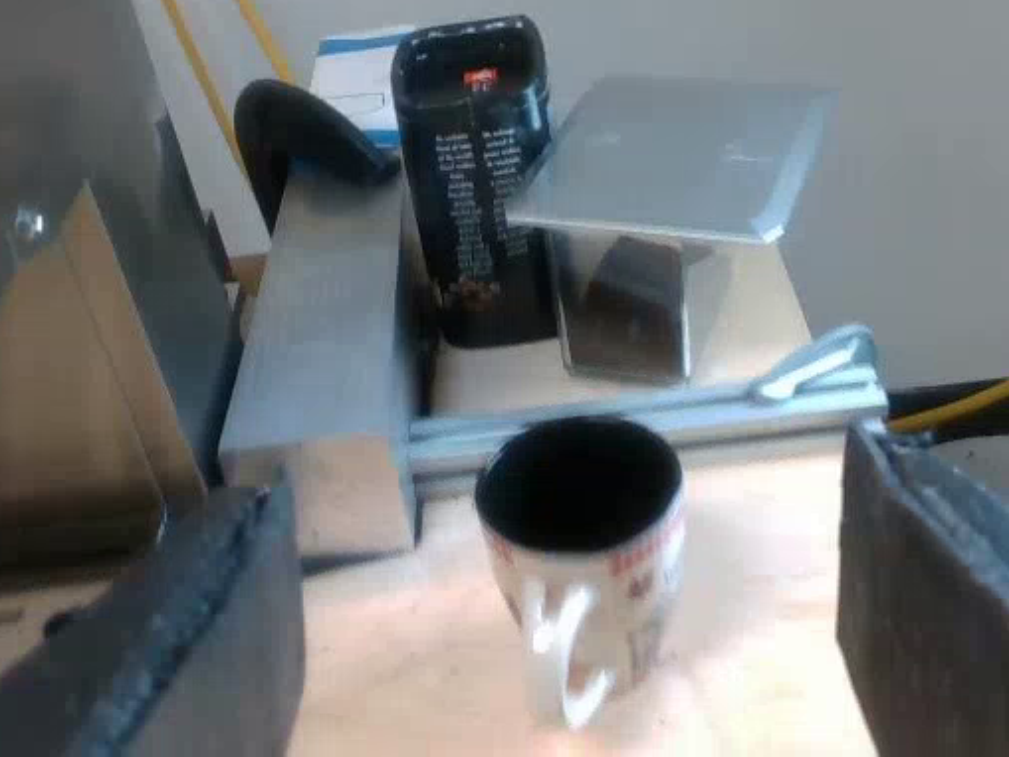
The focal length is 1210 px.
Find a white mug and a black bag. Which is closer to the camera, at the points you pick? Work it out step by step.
White mug: pixel (579, 569), depth ≈ 44.3 cm
Black bag: pixel (476, 183), depth ≈ 65.0 cm
Comparison: 44.3 < 65.0
Closer: white mug
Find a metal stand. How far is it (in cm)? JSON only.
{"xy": [674, 163], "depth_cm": 61.3}
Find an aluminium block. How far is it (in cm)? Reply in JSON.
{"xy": [318, 361], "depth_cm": 59.1}
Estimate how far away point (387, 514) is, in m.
0.575
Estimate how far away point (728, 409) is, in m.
0.606
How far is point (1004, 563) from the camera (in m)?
0.089
